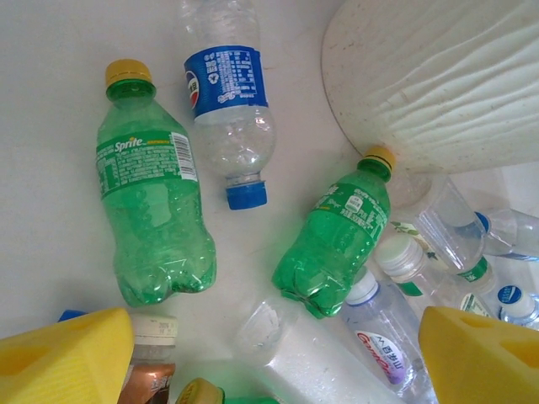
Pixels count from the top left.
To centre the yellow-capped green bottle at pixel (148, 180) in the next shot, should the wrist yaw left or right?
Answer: Left.
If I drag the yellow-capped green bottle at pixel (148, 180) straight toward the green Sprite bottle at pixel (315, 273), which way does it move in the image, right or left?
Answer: Right.
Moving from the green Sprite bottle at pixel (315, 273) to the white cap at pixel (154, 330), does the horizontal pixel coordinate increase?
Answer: No.
